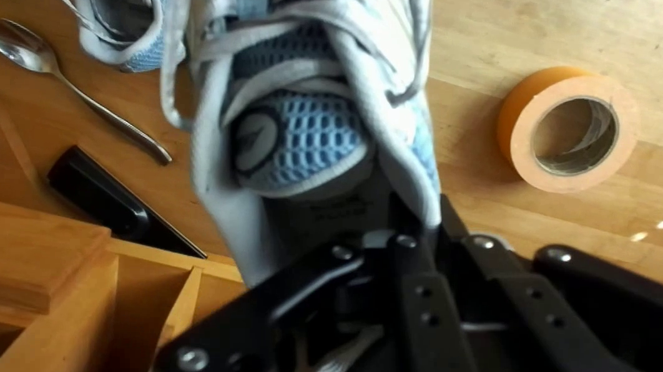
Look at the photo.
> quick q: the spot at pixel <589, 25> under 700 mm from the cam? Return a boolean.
True
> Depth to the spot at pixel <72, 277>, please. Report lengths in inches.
Estimated at 12.4 in.
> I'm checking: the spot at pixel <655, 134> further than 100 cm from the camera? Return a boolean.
False
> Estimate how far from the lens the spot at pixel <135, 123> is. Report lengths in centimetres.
I'd say 48.6 cm.
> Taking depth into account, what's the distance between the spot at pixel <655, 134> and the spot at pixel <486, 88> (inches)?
Straight line: 7.5 in.
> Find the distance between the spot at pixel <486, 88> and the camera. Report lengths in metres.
Roughly 0.461 m from the viewpoint.
